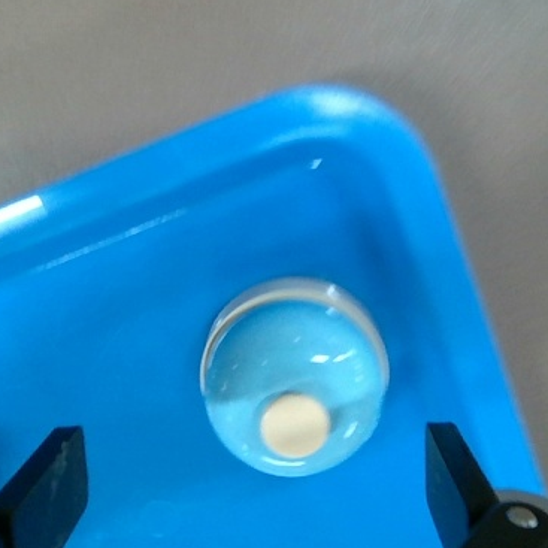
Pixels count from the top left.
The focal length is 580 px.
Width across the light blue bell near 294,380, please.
about 0.062 m

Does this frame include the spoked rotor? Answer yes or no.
no

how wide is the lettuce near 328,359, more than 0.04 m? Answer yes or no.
lettuce not found

